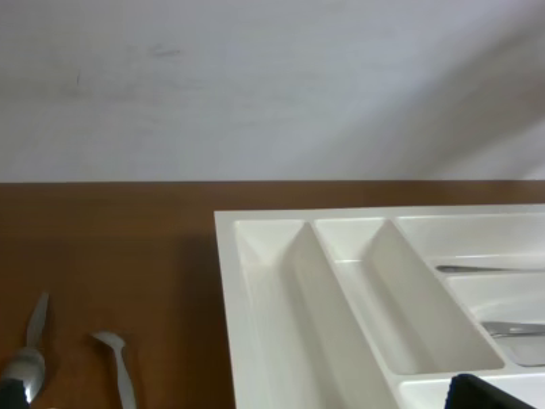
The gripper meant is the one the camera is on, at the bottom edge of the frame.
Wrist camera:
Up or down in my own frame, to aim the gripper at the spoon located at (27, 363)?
down

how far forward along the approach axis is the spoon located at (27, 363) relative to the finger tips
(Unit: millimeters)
169

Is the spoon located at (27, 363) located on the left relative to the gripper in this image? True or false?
True.

